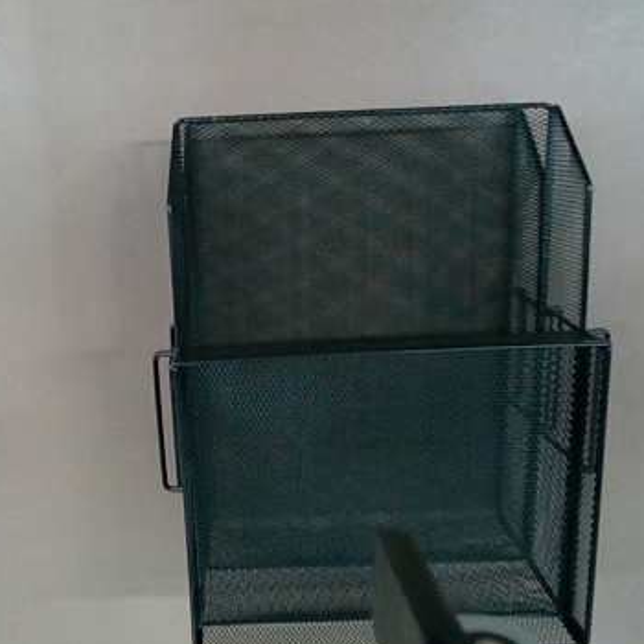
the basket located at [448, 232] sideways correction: 187 mm to the right
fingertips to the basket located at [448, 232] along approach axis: 377 mm
